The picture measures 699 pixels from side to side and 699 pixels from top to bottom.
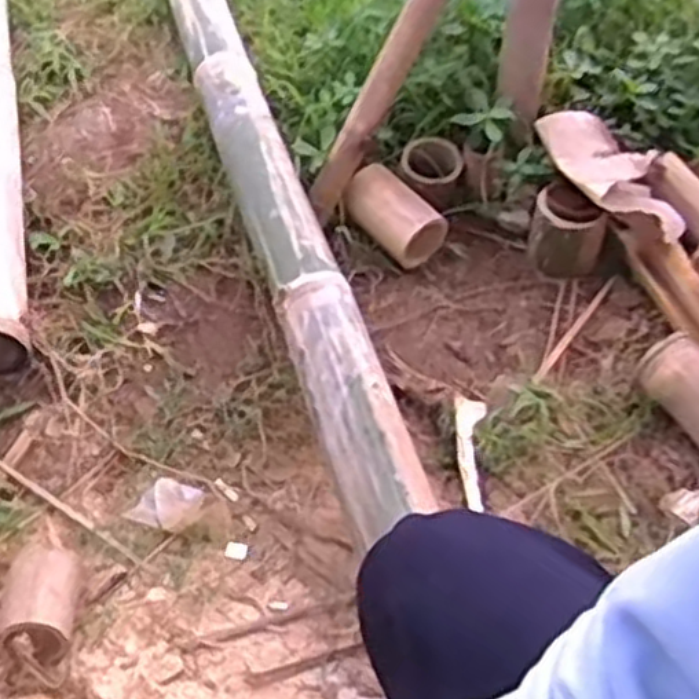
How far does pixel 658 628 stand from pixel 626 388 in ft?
2.220

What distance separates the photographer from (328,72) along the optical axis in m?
1.184

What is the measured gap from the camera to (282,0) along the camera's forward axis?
1332 mm

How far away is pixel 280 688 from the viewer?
0.814 metres

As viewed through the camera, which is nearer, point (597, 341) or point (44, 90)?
point (597, 341)

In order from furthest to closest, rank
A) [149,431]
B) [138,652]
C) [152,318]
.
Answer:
[152,318] → [149,431] → [138,652]

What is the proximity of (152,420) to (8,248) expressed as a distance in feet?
0.896

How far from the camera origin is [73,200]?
116.1 centimetres

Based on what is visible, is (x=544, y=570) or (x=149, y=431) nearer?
(x=544, y=570)

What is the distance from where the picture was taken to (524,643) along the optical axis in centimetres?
49.9

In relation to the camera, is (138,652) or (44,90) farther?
(44,90)

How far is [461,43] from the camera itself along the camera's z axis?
3.780 ft

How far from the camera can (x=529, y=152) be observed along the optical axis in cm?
110.5

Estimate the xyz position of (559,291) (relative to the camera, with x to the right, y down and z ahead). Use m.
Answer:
(0.247, -0.072, 1.126)

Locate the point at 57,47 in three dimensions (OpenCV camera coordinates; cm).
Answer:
(-43.9, -45.4, 130.6)

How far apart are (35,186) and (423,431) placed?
61.4 cm

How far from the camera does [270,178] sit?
1.038 meters

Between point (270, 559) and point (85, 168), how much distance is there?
597mm

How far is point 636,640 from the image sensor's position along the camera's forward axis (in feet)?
1.227

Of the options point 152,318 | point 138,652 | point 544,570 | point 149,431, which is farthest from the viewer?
point 152,318

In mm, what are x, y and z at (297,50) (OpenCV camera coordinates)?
(-71, -404, 1211)

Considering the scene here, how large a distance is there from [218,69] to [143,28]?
25.5 centimetres

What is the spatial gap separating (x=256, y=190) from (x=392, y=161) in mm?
219
